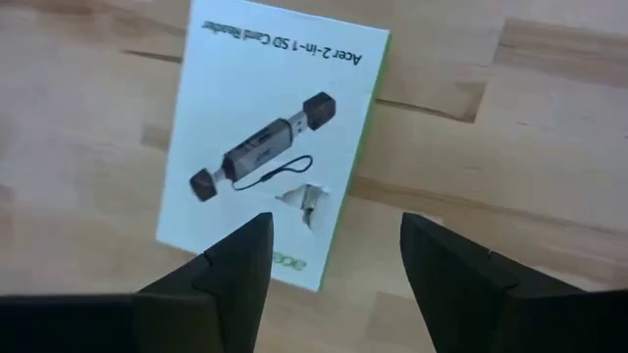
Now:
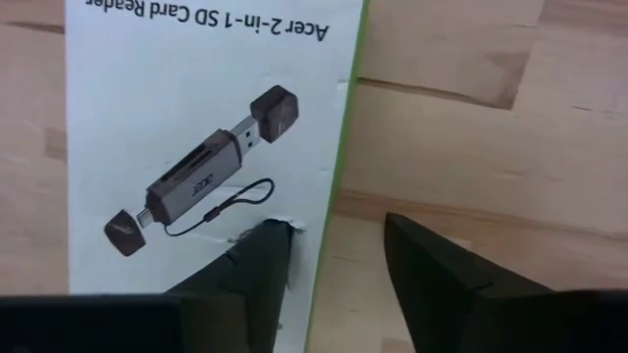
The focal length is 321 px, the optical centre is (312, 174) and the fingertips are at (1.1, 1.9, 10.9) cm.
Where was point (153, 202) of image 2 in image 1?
[227, 164]
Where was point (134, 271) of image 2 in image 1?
[207, 213]
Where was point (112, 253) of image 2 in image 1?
[192, 200]
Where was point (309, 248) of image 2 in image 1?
[332, 206]
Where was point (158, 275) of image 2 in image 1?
[222, 218]
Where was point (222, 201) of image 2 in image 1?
[275, 168]
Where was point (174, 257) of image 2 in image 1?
[235, 206]
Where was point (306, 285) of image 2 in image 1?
[327, 233]
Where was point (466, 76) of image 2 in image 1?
[443, 98]
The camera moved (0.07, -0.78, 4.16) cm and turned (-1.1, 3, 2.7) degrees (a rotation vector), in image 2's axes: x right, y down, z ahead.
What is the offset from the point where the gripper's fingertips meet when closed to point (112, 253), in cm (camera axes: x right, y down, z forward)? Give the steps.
Same point in image 1: (192, 200)
Lens distortion: small
Corrected for the turn = (192, 200) rotated by (1.1, -3, -2.7) degrees = (174, 200)
Shift in x = 174 - 112 = 62 px
Pixels from centre = 174 - 312 = -138 px
Depth = (focal length * move right - pixels from centre * move ahead) / shift = (321 * 0.07 - (-138) * 4.16) / 62 = (22.47 - (-574.08)) / 62 = 596.55 / 62 = 9.6 cm
Right of the camera = (x - centre x) * depth / focal length = (112 - 312) * 9.6 / 321 = -6.0 cm
Down from the camera = (y - centre y) * depth / focal length = (253 - 174) * 9.6 / 321 = 2.4 cm
From the fingertips = (right, down, depth) - fingertips = (-6.0, 2.4, 9.6) - (1.1, 1.9, 10.9) = (-7.1, 0.5, -1.3) cm
Between the fingers? no
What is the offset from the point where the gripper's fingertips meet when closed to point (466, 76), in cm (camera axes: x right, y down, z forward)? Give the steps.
Same point in image 1: (443, 98)
Lens distortion: small
Corrected for the turn = (443, 98) rotated by (1.1, -3, -2.7) degrees = (421, 87)
Shift in x = 421 - 466 = -45 px
Pixels from centre = 421 - 312 = 109 px
Depth = (focal length * move right - pixels from centre * move ahead) / shift = (321 * 0.07 - 109 * 4.16) / (-45) = (22.47 - 453.44) / (-45) = -430.97 / (-45) = 9.6 cm
Right of the camera = (x - centre x) * depth / focal length = (466 - 312) * 9.6 / 321 = 4.6 cm
Down from the camera = (y - centre y) * depth / focal length = (76 - 174) * 9.6 / 321 = -2.9 cm
From the fingertips = (right, down, depth) - fingertips = (4.6, -2.9, 9.6) - (1.1, 1.9, 10.9) = (3.5, -4.8, -1.3) cm
Between the fingers? no
